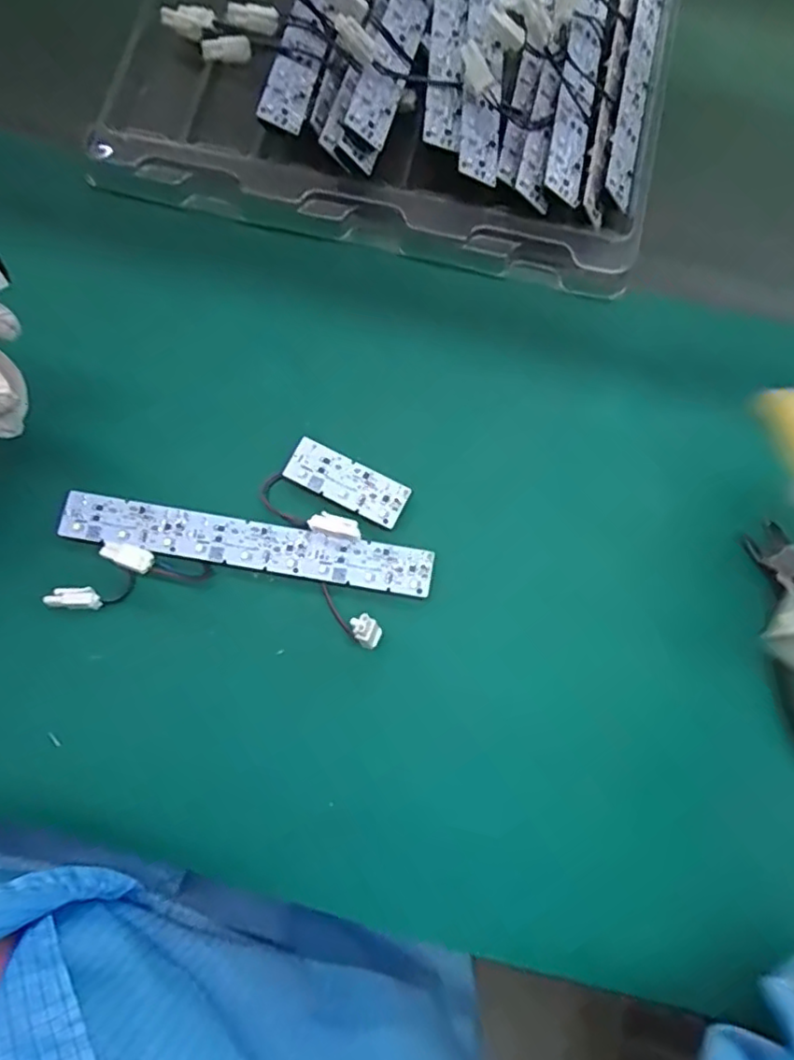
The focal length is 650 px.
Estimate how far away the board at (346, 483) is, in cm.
34.4
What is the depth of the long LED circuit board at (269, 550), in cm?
33.9
